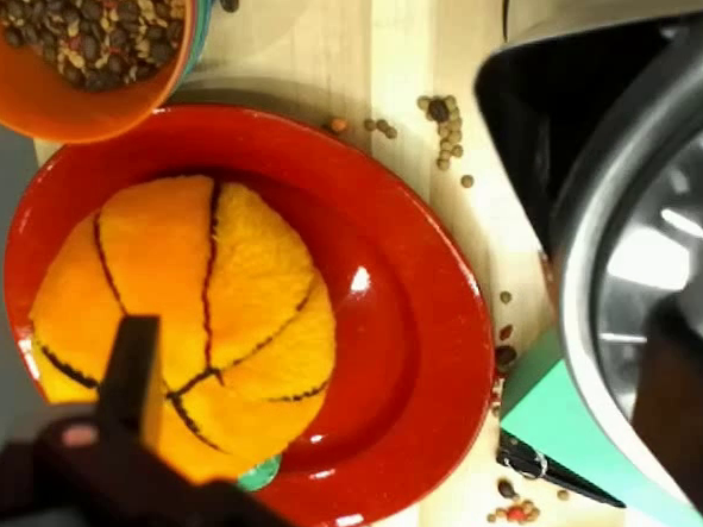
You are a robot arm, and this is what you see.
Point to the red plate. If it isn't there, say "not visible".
(x=409, y=350)

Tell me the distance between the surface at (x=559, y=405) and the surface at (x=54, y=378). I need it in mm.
Estimated: 226 mm.

